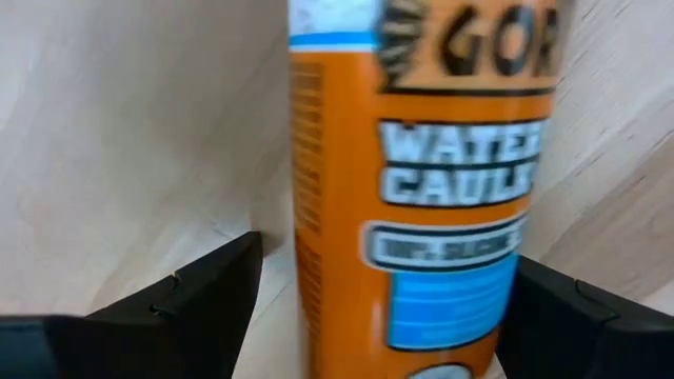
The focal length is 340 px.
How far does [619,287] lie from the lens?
0.10 meters

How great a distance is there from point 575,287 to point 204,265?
0.265 ft

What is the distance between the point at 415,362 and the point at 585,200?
0.223 ft

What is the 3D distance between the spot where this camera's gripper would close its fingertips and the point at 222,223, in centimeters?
4.6

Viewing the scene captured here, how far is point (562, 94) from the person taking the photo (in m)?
0.08

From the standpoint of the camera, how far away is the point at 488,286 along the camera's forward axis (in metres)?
0.06

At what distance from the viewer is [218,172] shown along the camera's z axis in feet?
0.30

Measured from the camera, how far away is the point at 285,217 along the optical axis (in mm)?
96

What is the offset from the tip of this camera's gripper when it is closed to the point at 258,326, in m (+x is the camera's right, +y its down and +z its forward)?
(-0.037, 0.025, 0.002)

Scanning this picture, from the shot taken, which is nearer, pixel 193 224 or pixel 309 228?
pixel 309 228

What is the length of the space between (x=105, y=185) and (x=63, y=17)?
1.63 inches

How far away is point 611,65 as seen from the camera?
0.08 meters

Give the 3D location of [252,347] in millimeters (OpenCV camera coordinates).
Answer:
(-29, 52, 115)

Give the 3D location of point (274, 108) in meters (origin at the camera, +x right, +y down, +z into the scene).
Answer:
(-0.016, -0.021, 0.085)

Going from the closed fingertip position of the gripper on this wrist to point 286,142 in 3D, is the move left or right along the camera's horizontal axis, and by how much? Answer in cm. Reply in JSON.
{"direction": "left", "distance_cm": 2.4}

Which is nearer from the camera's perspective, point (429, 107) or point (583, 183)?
point (429, 107)

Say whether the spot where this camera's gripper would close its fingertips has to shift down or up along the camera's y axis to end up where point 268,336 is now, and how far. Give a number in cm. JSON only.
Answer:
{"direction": "down", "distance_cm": 2.9}

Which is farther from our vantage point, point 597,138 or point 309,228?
point 597,138

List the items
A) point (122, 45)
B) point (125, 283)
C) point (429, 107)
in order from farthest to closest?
1. point (125, 283)
2. point (122, 45)
3. point (429, 107)

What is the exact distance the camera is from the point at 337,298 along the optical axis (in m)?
0.06

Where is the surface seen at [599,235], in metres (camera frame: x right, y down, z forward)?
(0.075, 0.012, 0.097)

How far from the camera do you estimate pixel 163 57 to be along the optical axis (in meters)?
0.08

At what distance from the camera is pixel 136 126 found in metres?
0.09

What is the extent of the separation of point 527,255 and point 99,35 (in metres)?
0.13

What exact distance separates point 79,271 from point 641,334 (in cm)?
13.7

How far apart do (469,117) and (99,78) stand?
0.09 metres

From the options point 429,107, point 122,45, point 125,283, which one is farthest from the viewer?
point 125,283
